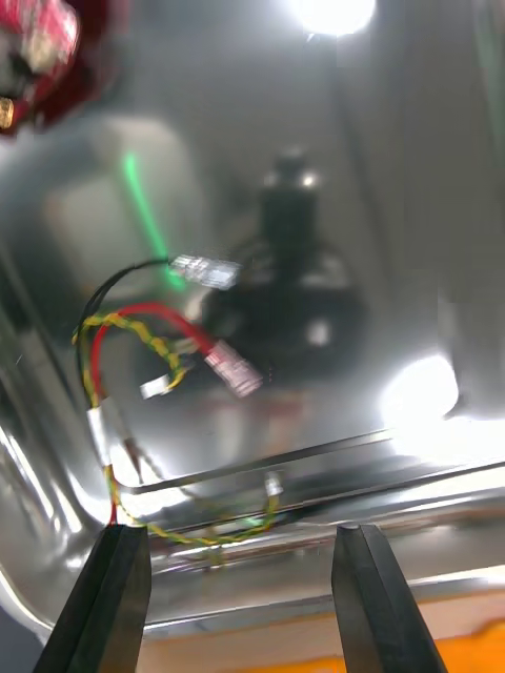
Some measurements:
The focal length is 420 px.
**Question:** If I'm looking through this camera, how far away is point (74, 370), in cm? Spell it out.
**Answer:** Seventeen centimetres

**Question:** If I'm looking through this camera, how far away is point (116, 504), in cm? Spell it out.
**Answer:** Nineteen centimetres

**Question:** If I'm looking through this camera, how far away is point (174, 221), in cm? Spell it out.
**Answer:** Fifteen centimetres

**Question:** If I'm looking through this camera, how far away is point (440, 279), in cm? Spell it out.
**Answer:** Fourteen centimetres

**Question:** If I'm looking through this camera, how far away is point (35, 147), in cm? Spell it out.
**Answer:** Fourteen centimetres

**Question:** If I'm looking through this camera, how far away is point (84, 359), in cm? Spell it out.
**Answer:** Seventeen centimetres

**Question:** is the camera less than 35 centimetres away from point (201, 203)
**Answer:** Yes

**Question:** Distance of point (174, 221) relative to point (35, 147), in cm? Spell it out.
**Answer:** Five centimetres

